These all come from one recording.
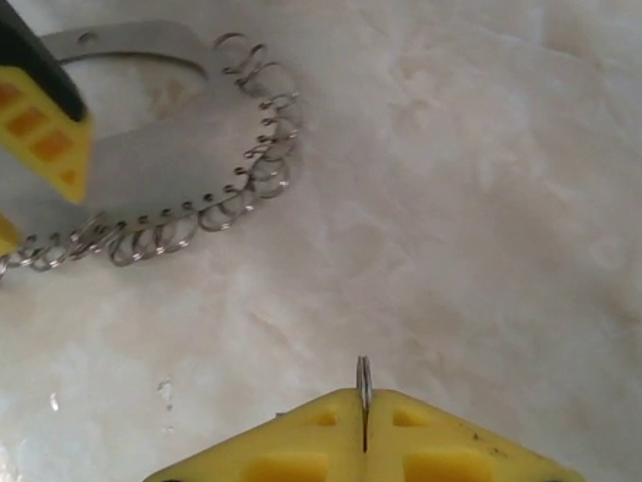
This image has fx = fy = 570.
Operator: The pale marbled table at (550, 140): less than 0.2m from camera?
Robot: no
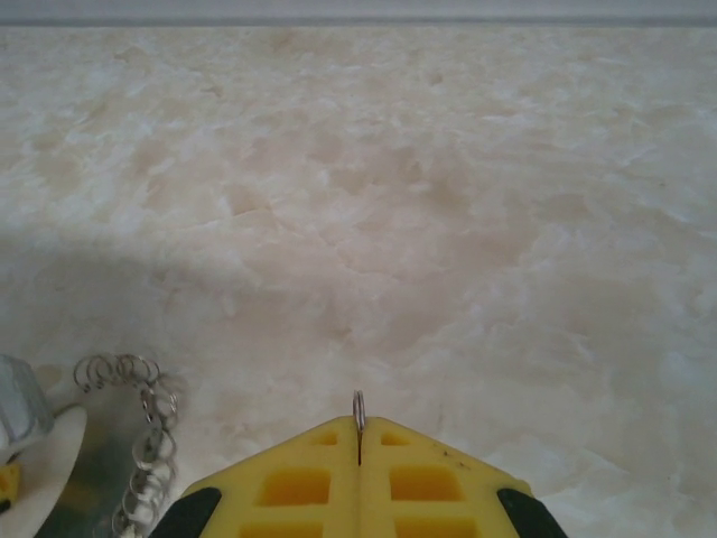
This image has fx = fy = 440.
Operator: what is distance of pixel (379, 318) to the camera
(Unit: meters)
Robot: About 0.291m from the camera.
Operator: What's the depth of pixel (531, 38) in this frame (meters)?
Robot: About 0.414m.
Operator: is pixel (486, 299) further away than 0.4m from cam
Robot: no
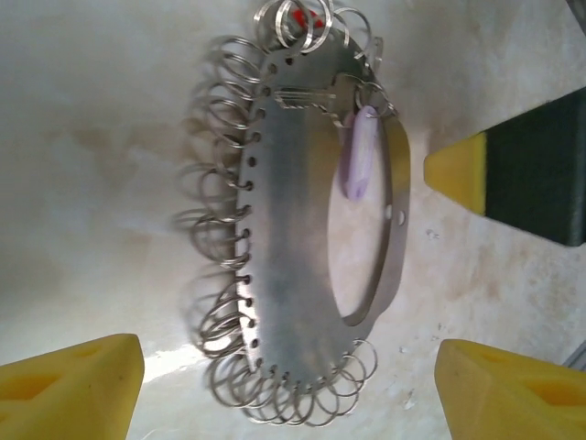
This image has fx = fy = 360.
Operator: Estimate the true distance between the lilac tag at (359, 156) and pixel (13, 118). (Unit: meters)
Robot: Close to 0.145m.
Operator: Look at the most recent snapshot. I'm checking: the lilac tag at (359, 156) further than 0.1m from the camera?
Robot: yes
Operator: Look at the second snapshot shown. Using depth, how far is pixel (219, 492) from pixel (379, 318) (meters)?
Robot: About 0.230m, straight-line.
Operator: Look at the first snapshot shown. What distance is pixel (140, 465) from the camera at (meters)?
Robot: Roughly 0.228m.
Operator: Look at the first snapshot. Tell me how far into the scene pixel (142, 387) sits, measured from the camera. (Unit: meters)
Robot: Looks like 0.237m.
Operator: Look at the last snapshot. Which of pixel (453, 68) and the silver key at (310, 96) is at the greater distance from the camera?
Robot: Pixel (453, 68) is farther.
